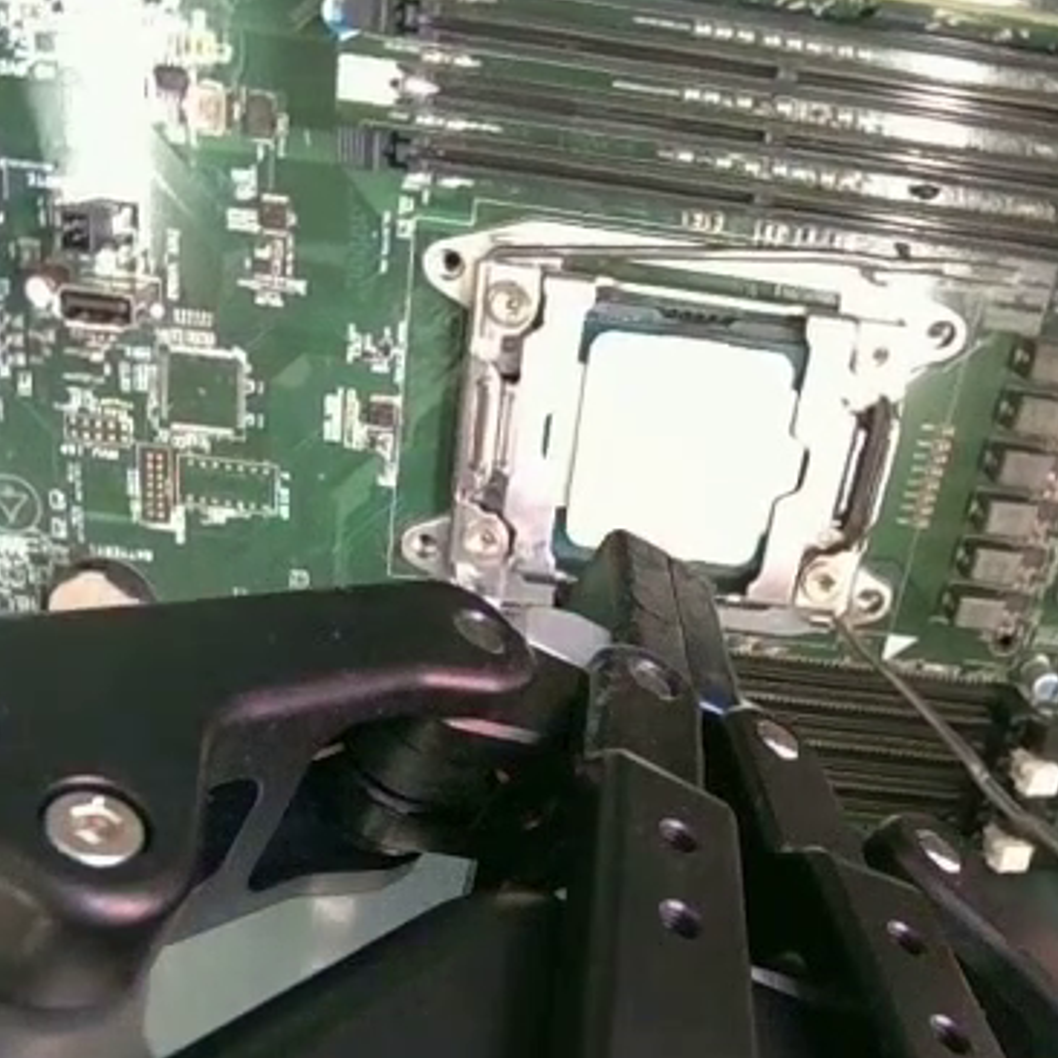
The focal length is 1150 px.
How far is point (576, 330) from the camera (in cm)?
21.4
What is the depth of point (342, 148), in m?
0.19
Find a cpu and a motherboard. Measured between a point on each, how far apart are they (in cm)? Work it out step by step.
Cpu: pixel (698, 435), depth ≈ 22.2 cm
Motherboard: pixel (192, 411), depth ≈ 22.8 cm
Difference in the image plane ≈ 10.0 cm
Depth difference = 22.8 − 22.2 = 0.6 cm
Total distance = √(difference in the image plane² + depth difference²) = √(10.0² + 0.6²) = 10.0 cm
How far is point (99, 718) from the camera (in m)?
0.08
